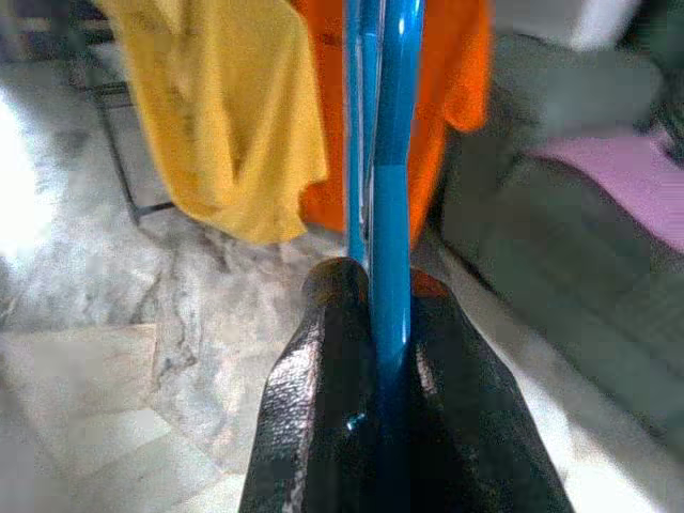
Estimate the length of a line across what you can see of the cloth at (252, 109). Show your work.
Actual size ≈ 31.3 cm
Edges: (144, 129), (316, 98)
Size in pixels = √((316 − 144)² + (129 − 98)²) = 175 px
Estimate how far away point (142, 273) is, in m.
1.00
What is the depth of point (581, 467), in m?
0.89
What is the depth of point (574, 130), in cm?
94.1
